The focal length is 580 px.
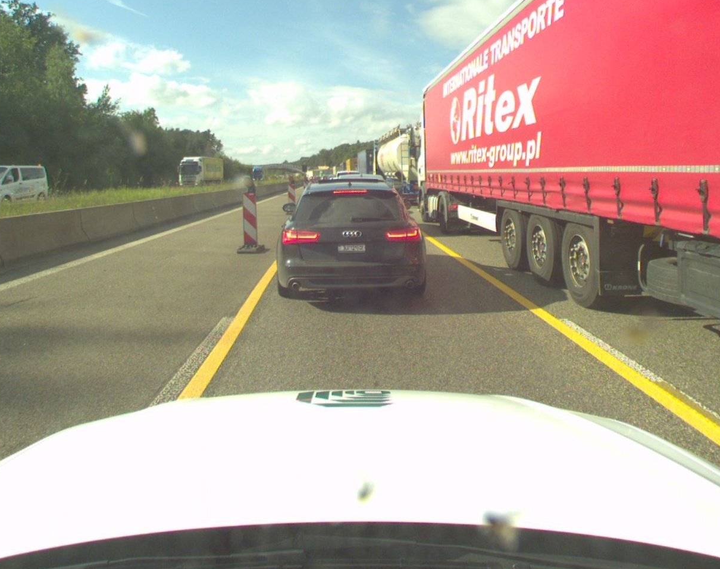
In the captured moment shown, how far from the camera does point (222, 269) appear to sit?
956 cm

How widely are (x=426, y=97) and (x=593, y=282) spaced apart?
11.0 m

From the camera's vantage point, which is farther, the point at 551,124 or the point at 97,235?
the point at 97,235

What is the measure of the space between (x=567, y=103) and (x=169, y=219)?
52.9 feet

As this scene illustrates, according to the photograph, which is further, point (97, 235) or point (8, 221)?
point (97, 235)

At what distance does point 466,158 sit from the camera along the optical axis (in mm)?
11628

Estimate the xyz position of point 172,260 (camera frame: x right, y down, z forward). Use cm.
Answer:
(-346, -44, 1057)

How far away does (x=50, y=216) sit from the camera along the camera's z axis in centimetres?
1207

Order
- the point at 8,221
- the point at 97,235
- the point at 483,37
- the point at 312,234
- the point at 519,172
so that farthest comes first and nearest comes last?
the point at 97,235 > the point at 8,221 > the point at 483,37 > the point at 519,172 > the point at 312,234

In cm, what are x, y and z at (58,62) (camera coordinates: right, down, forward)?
(-3023, -2155, 5340)

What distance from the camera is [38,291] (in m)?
7.86

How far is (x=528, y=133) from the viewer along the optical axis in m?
7.79

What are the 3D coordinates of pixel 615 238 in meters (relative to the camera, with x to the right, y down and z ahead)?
(2.55, -0.47, 5.92)

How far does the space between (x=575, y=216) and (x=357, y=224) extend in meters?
2.46

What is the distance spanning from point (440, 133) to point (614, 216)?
909 cm

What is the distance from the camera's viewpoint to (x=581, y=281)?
6817mm

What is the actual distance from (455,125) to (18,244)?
9160mm

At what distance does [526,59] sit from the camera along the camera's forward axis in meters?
7.60

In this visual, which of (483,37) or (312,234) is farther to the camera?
(483,37)

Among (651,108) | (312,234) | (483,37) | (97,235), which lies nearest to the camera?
(651,108)

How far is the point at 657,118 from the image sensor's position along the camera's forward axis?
4.71 m

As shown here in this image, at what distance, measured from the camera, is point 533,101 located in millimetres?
7499

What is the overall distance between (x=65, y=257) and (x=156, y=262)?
213cm
